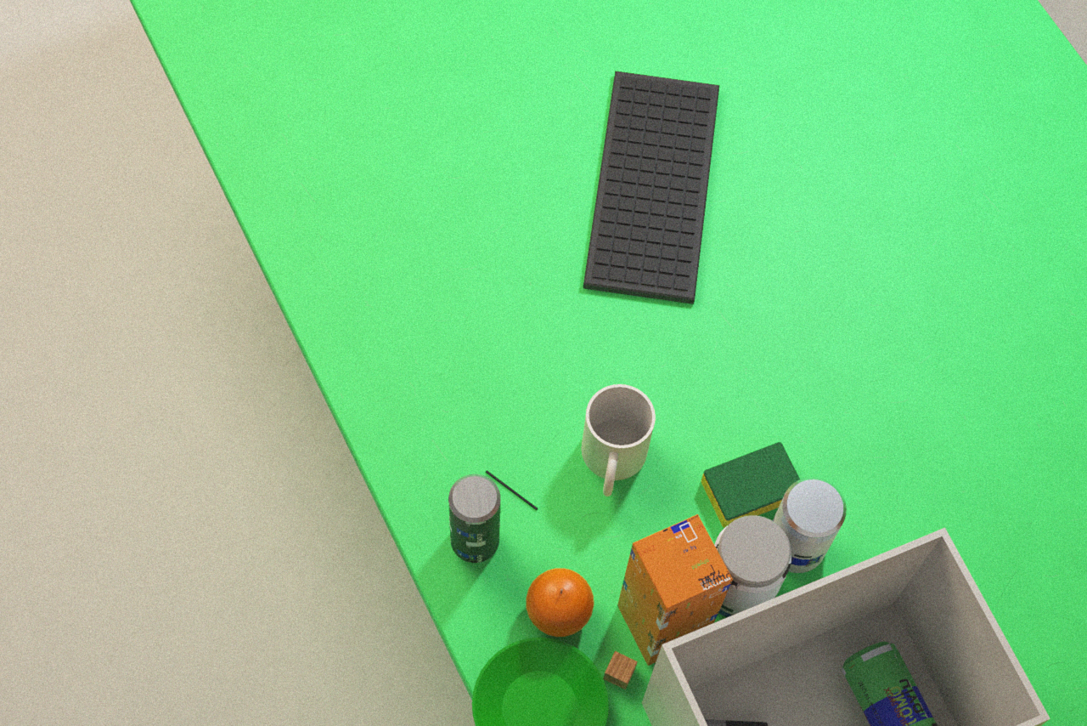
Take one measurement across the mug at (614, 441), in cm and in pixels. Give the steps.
Physical span: about 12.0 cm
Edges: (603, 493), (627, 385)
Span in pixels = sqrt((627 - 603)^2 + (493 - 385)^2) = 111 px
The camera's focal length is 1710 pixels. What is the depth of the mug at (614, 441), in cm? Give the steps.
Depth = focal length * physical span / span in pixels = 1710 * 12.0 / 111 = 184.9 cm
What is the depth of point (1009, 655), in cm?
158.7
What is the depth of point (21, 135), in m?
2.800
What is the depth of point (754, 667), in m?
1.796
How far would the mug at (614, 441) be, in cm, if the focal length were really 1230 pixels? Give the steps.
Depth = focal length * physical span / span in pixels = 1230 * 12.0 / 111 = 133.0 cm
